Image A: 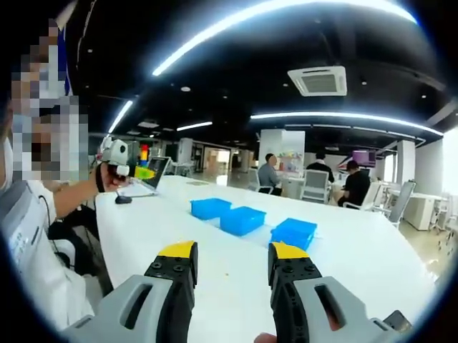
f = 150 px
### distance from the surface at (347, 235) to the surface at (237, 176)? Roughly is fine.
13 feet

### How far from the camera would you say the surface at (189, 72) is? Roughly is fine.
8 feet

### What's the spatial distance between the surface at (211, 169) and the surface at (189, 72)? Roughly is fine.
10 feet

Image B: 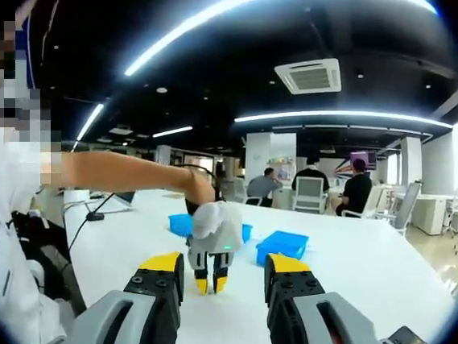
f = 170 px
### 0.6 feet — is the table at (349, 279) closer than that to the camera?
No

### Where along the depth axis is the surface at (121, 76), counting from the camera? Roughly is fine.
8 feet

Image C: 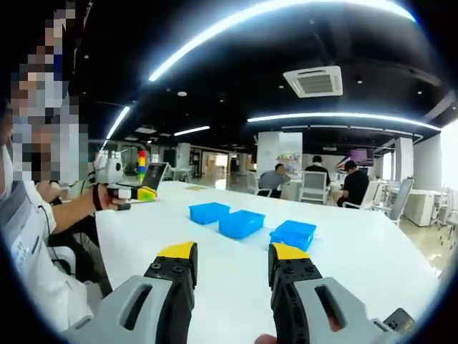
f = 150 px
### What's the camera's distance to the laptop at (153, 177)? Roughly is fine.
3 feet

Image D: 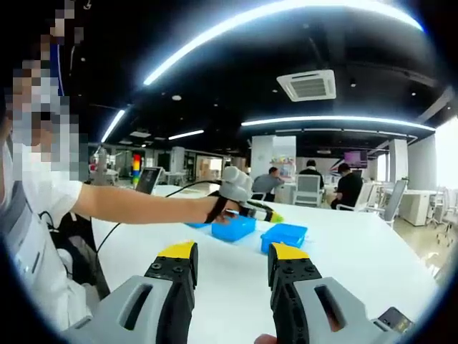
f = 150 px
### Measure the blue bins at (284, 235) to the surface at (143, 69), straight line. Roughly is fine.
10 feet

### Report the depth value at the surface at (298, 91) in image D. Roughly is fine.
7 feet

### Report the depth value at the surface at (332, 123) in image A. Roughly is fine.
13 feet

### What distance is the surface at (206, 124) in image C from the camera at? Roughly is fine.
16 feet

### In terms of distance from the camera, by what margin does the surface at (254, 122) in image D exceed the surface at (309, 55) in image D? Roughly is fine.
9 feet

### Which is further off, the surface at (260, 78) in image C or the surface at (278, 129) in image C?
The surface at (278, 129) in image C

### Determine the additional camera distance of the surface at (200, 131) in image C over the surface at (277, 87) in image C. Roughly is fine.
7 feet

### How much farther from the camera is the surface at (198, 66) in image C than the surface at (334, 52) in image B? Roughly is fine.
2 feet

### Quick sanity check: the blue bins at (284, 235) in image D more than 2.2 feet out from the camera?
No

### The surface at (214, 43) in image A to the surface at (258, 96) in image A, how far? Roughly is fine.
6 feet

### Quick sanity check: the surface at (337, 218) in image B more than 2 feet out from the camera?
Yes

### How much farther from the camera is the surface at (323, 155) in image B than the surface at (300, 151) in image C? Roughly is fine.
3 feet

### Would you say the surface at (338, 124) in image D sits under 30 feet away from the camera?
Yes

